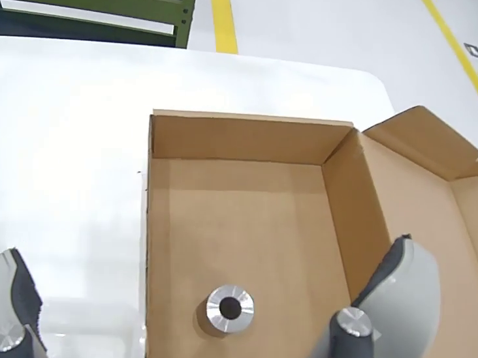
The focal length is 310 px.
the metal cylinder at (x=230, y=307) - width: 3.8 cm
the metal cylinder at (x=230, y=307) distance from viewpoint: 24.8 cm
